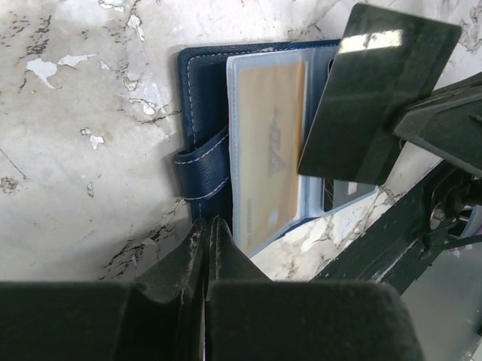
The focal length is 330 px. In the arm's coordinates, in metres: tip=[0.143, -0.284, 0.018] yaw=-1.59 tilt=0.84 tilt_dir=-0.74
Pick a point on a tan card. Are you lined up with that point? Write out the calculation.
Tan card: pixel (271, 86)
Where the gripper would land if lowered vertically: (202, 220)
Offset right in the picture ≈ 0.029 m
Offset up in the picture ≈ 0.062 m
Picture right, in the arm's axes = (cos(yaw), sin(yaw)) = (cos(-1.59), sin(-1.59)) = (-0.019, -1.000)
Picture up, in the arm's axes = (-sin(yaw), cos(yaw)) = (1.000, -0.019)
Move = offset right × picture right + offset up × picture up = 0.029 × (-0.019, -1.000) + 0.062 × (1.000, -0.019) = (0.061, -0.030) m
New position = tip + move = (0.143, -0.284) + (0.061, -0.030) = (0.204, -0.314) m
Distance to move = √(0.061² + (-0.030)²) = 0.068 m
Lined up (within 0.02 m)? 0.068 ≥ 0.02, so no
